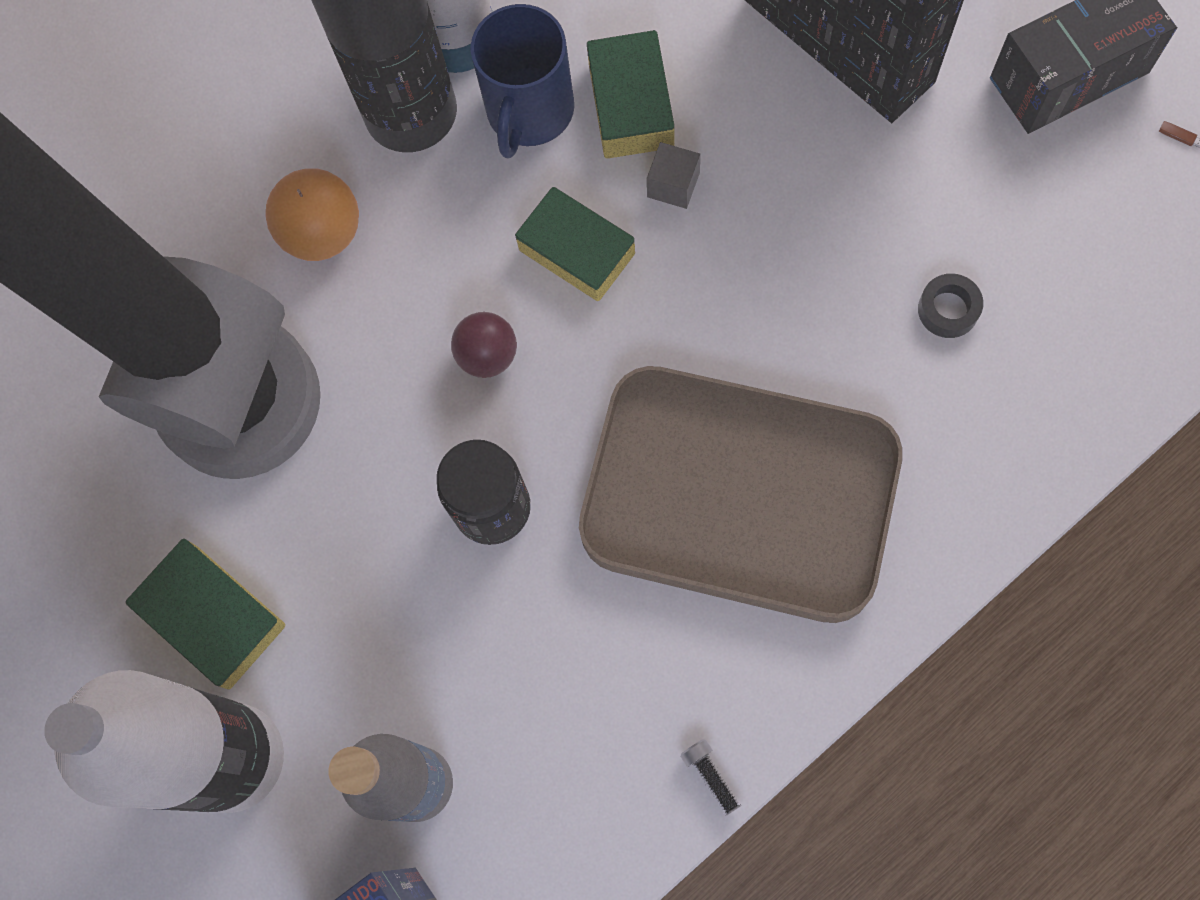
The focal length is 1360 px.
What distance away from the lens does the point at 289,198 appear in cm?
117.2

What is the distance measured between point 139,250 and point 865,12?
621 mm

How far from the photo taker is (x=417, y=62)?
44.82 inches

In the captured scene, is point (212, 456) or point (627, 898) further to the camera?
point (212, 456)

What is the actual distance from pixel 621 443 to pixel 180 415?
365 mm

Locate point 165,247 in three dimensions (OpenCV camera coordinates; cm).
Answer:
(-39.8, -18.5, 124.7)

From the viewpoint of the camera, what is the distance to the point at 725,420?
3.840 ft

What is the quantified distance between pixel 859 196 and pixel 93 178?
2.322 ft

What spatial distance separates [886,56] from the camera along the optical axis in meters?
1.165

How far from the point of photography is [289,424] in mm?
1157

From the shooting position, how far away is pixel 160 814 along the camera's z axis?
1108 mm

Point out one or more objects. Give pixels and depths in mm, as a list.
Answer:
- box (1078, 56): 1169 mm
- sponge (205, 614): 1119 mm

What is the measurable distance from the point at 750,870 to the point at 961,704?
37.1 cm

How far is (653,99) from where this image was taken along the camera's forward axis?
121.7cm

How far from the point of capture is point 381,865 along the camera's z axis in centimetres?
108.7

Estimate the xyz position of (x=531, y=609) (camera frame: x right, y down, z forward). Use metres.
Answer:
(-0.057, 0.133, 1.138)

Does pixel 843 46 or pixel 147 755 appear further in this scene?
pixel 843 46
